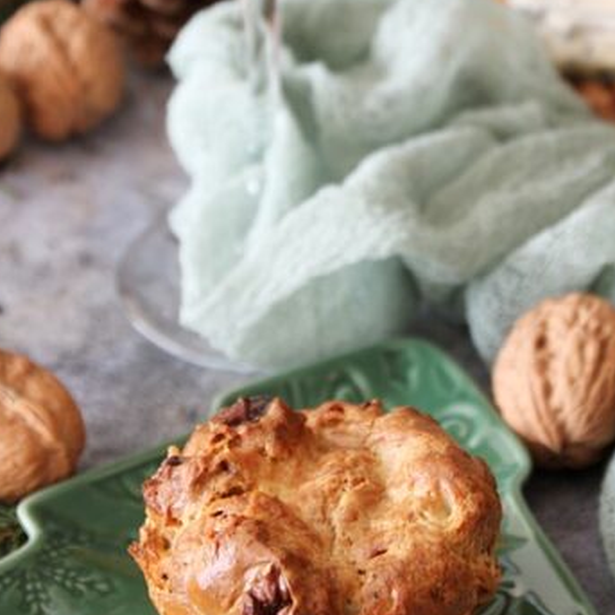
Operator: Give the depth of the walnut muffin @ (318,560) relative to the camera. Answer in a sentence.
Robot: The depth of the walnut muffin @ (318,560) is 56.3 centimeters.
